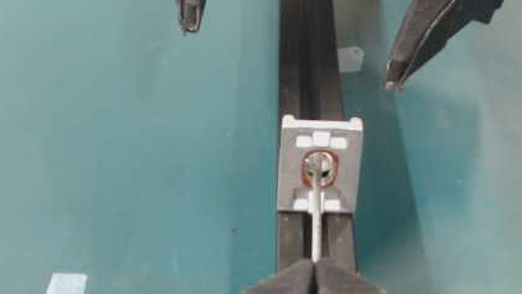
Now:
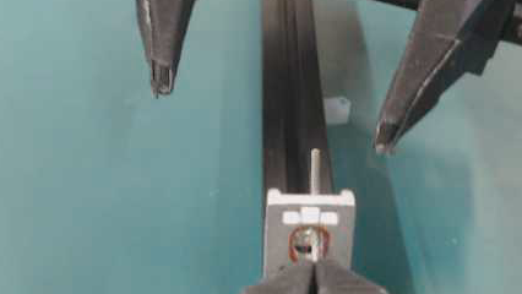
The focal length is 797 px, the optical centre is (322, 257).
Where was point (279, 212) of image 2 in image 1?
[293, 136]
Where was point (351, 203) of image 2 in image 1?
[359, 129]
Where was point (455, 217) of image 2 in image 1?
[460, 156]
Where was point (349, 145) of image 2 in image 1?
[360, 87]
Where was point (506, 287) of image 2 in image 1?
[506, 221]
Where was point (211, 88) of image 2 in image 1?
[228, 31]
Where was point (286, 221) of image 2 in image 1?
[298, 144]
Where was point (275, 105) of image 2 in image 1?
[290, 44]
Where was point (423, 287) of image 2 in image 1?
[427, 219]
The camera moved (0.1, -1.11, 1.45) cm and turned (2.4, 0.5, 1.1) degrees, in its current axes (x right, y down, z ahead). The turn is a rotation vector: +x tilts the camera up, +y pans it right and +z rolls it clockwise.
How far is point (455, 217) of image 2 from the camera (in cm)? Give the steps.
Match in image 1: (460, 156)
Lens distortion: small
Without the rotation = (460, 156) rotated by (-2.4, -0.5, -1.1) degrees = (451, 187)
Parallax in y = 187 − 217 = -30 px
Pixels from centre = 187 − 257 = -70 px
Depth = (focal length × move down − pixels from centre × move ahead) ÷ parallax = (797 × (-1.11) − (-70) × 1.45) ÷ (-30) = (-884.67 − (-101.5)) ÷ (-30) = -783.17 ÷ (-30) = 26.1 cm
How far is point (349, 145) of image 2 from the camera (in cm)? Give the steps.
Match in image 1: (360, 87)
Lens distortion: small
Without the rotation = (360, 87) rotated by (-2.4, -0.5, -1.1) degrees = (350, 121)
Parallax in y = 121 − 145 = -24 px
Pixels from centre = 121 − 257 = -136 px
Depth = (focal length × move down − pixels from centre × move ahead) ÷ parallax = (797 × (-1.11) − (-136) × 1.45) ÷ (-24) = (-884.67 − (-197.2)) ÷ (-24) = -687.47 ÷ (-24) = 28.6 cm
